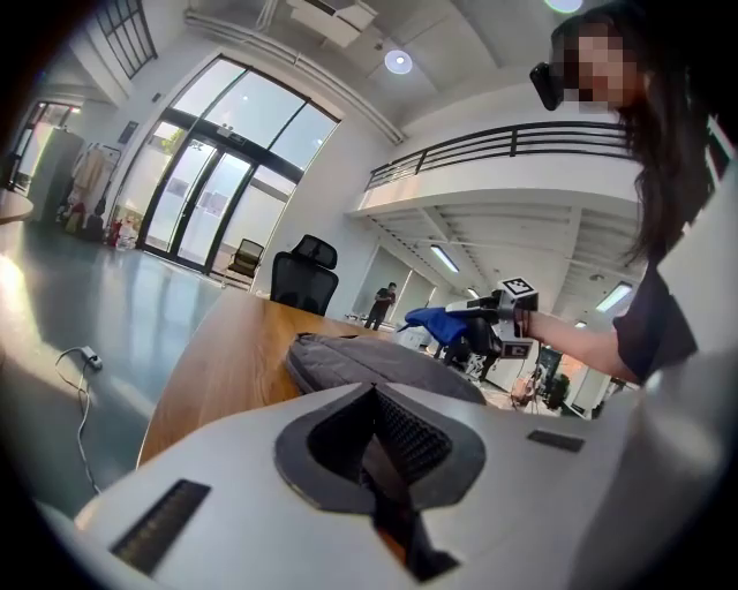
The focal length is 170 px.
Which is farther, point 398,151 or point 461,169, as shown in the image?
point 398,151

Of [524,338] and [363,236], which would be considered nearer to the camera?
[524,338]

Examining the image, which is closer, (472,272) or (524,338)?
(524,338)

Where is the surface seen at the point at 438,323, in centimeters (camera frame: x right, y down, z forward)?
(14.8, 6.1, 36.8)

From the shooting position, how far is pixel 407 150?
311.3 centimetres

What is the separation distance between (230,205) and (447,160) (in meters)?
3.95

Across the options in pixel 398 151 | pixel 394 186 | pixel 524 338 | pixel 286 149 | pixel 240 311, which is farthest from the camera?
pixel 398 151

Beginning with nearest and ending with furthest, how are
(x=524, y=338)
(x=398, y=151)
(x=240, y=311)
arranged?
(x=524, y=338) → (x=240, y=311) → (x=398, y=151)

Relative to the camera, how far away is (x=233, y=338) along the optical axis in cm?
35.5

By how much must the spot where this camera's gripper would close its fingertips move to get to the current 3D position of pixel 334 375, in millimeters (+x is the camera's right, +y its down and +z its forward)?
(-63, 67, 137)

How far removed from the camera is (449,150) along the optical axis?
206.7cm

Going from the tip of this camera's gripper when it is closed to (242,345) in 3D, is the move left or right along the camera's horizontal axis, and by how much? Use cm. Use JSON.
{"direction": "left", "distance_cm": 31.6}

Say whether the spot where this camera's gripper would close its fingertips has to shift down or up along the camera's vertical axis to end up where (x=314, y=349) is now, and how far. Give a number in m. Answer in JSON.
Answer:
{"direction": "down", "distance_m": 0.051}

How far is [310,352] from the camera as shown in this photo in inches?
12.18

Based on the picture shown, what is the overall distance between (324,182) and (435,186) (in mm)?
2453

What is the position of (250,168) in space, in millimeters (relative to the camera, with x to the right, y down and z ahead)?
(-2418, -2550, 2607)

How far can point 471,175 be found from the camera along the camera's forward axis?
1586 millimetres

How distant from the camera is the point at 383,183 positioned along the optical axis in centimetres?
325.9

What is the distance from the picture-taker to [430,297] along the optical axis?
216.79 inches

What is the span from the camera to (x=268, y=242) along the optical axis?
3086 millimetres

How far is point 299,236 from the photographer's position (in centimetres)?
328.7

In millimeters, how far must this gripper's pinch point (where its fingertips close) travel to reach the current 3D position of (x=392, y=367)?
172

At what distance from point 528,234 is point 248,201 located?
4917 millimetres

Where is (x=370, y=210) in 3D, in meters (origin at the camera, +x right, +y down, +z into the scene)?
(-0.016, -1.579, 3.015)

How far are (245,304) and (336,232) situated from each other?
3.43 m

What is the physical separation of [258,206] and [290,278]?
302.2 cm

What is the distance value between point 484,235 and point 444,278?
3.05m
